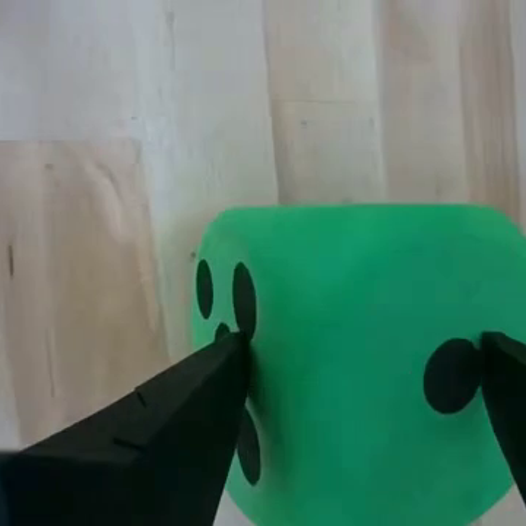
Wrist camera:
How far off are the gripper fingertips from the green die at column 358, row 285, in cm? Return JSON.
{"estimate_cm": 2.9}
